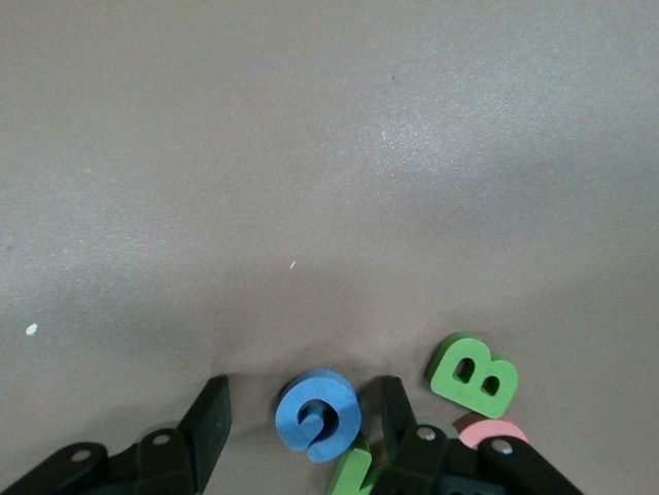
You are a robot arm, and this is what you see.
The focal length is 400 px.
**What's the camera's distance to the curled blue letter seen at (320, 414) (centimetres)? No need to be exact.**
15 cm from the camera.

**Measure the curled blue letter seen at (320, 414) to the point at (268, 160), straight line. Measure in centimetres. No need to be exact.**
roughly 10 cm

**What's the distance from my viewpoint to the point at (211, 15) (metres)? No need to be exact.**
Roughly 0.15 m.

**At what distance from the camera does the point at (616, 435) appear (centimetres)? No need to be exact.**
16 cm.

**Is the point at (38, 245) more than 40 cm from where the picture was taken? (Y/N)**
N

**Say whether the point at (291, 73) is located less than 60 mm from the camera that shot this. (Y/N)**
N

